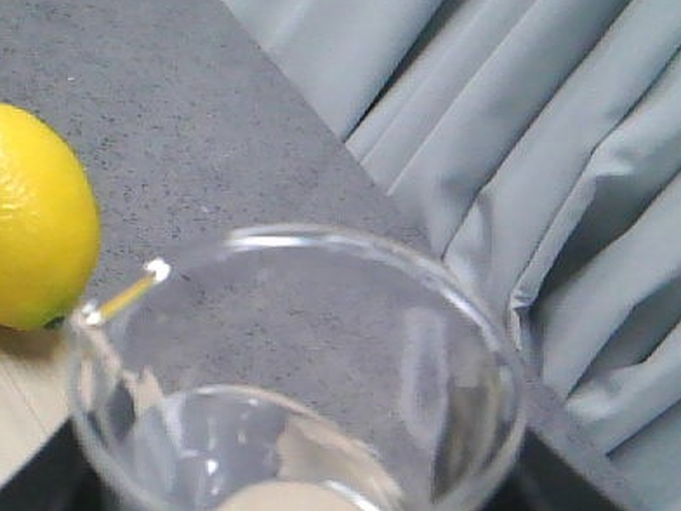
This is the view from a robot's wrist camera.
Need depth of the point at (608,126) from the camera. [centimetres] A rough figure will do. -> It's 53 centimetres away.
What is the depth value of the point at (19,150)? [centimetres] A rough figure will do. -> About 28 centimetres from the camera.
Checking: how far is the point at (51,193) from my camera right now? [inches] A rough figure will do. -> Roughly 11 inches from the viewpoint.
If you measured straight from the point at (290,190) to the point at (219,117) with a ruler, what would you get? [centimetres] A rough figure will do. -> My estimate is 7 centimetres.
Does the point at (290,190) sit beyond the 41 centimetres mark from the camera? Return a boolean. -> True
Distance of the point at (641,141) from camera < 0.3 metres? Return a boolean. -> False
